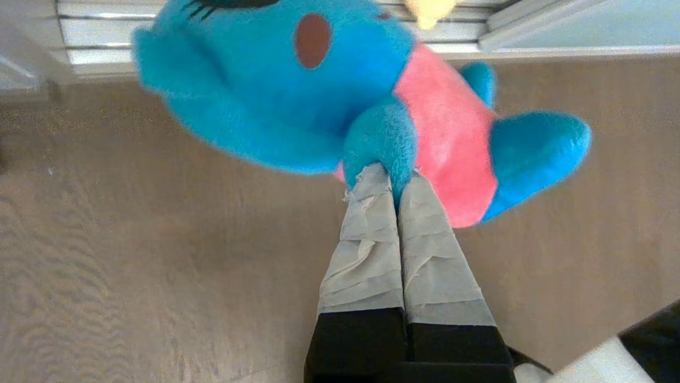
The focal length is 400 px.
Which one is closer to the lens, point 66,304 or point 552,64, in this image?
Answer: Point 66,304.
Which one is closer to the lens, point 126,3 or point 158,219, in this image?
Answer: Point 126,3.
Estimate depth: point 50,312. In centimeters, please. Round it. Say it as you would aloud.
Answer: Sixty-three centimetres.
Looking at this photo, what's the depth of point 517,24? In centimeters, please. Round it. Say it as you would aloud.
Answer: Seventy-two centimetres.
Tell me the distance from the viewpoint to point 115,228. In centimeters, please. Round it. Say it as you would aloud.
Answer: Sixty-six centimetres.
